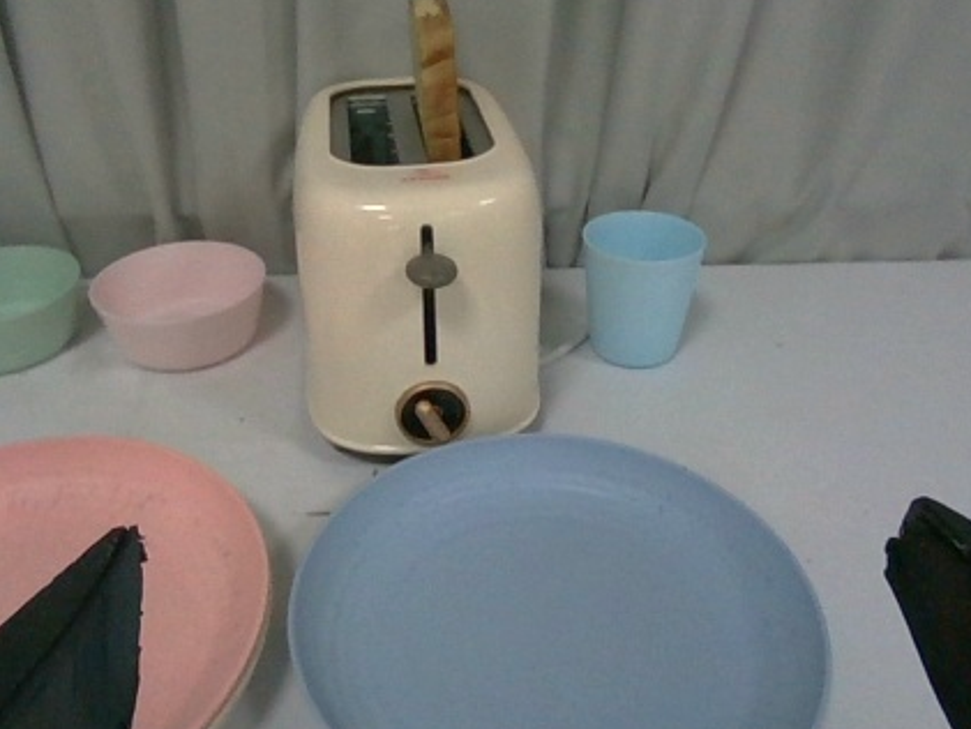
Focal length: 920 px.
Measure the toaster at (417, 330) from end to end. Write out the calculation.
Actual size ≈ 19.2 cm
Opposite edges: (417, 118), (417, 448)
Apparent size = 448 - 118 = 330 px
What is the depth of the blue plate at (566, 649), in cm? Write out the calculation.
Actual size ≈ 22.3 cm
Opposite edges: (291, 645), (826, 645)
Apparent size = 826 - 291 = 535 px
Depth = focal length × actual size / apparent size = 920 × 22.3 / 535 = 38.3 cm
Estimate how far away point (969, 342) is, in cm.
62.0
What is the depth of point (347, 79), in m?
0.615
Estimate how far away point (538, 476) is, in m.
0.493
